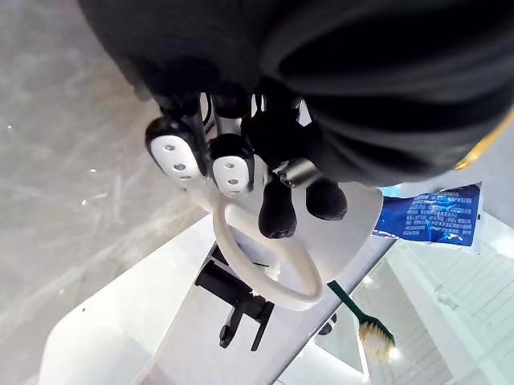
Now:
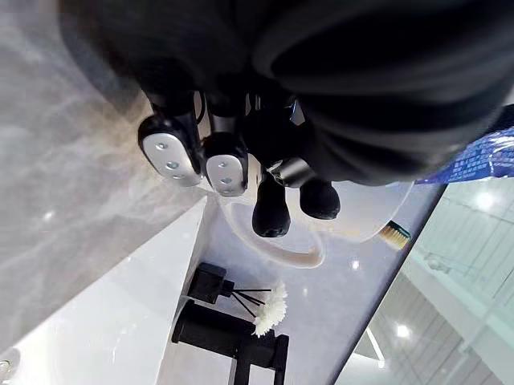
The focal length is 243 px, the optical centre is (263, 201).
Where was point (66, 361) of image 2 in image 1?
[134, 273]
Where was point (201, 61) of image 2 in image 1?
on the gripper
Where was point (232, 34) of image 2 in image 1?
on the gripper
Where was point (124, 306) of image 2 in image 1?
[177, 247]
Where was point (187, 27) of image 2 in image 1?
on the gripper
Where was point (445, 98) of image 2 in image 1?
on the gripper
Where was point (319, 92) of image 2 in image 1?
on the gripper
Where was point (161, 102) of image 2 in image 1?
on the gripper
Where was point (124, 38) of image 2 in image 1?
on the gripper
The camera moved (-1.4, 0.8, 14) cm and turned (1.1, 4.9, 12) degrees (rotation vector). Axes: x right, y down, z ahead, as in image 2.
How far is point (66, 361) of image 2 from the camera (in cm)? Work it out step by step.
Same point in image 1: (134, 273)
Lens distortion: small
Without the rotation = (134, 273) rotated by (-1.1, -4.9, -12) degrees = (125, 311)
Parallax in x = 125 - 66 = 59 px
Pixels from centre = 125 - 263 = -138 px
Depth = (focal length * move right - pixels from centre * move ahead) / parallax = (243 * (-1.4) - (-138) * 14) / 59 = (-340.2 - (-1932)) / 59 = 1591.8 / 59 = 27.0 cm
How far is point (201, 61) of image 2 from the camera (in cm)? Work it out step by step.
Same point in image 1: it moves with the camera, so can't triangulate
Depth by eye ~ 6.5 cm
